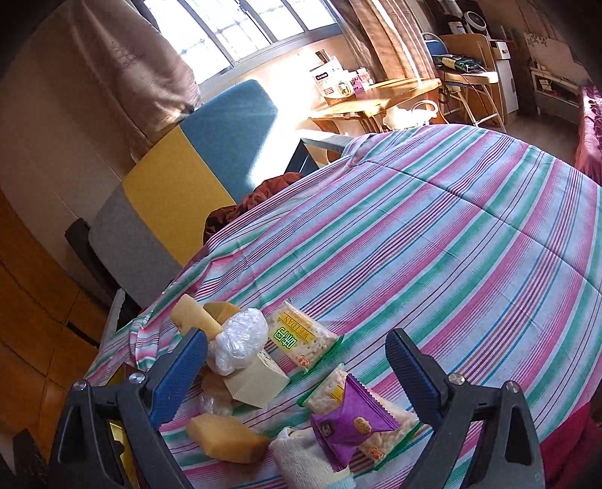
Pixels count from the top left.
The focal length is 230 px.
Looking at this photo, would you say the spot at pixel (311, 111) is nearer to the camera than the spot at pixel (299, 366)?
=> no
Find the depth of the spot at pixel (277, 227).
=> ~44.7 cm
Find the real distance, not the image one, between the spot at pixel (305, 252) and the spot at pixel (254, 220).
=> ~18.7 cm
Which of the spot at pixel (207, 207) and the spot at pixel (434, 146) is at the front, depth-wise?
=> the spot at pixel (434, 146)
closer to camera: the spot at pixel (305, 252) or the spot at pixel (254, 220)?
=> the spot at pixel (305, 252)
